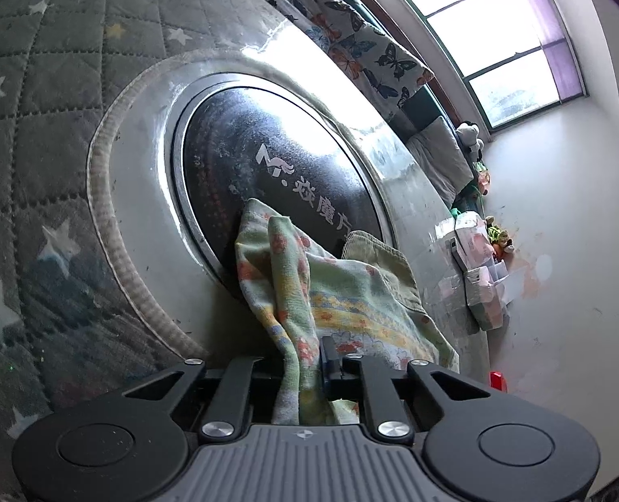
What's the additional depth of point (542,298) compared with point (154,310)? Taking point (154,310) as the reference, point (542,298) is farther away by 141.2 cm.
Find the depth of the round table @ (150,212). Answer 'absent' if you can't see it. In camera coordinates, the round table @ (150,212) has a depth of 13.7 cm.
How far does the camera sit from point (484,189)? In this image, the depth of point (484,189) is roughly 221.9 cm.
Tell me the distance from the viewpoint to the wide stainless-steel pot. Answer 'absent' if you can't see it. absent
